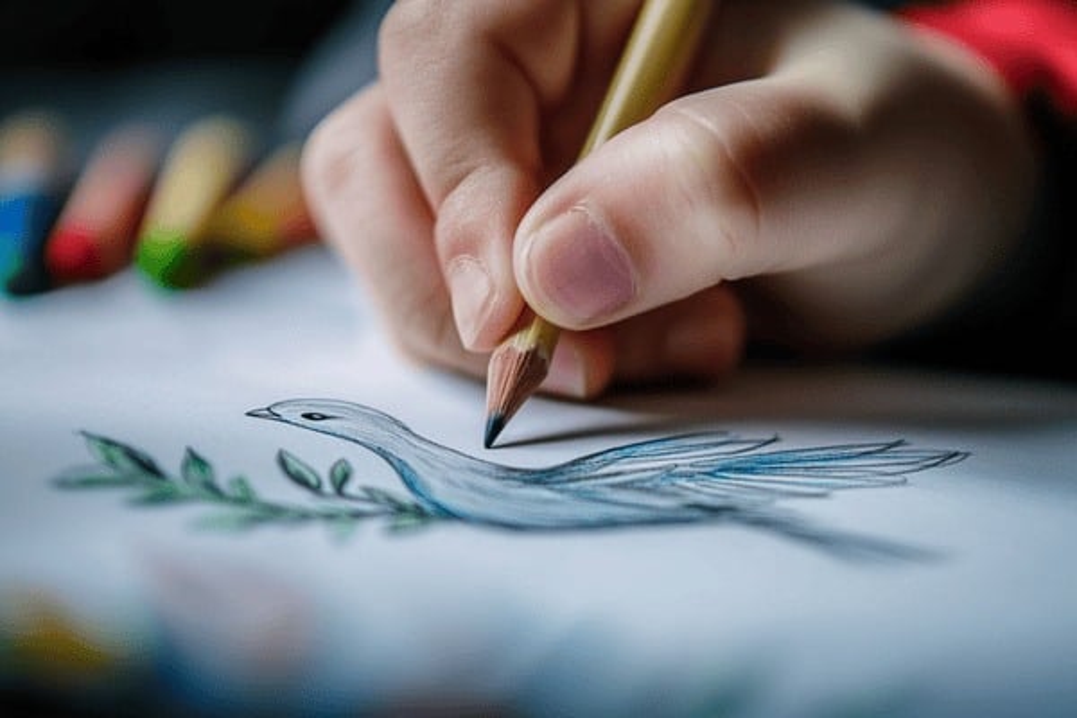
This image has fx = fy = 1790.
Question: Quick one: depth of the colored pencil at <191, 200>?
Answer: 32.1 centimetres.

